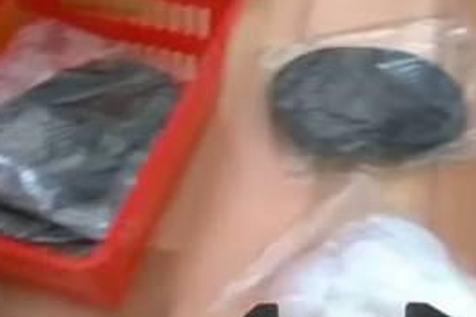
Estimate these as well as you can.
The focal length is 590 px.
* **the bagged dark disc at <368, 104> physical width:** 10 centimetres
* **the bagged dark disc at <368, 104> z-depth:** 29 centimetres
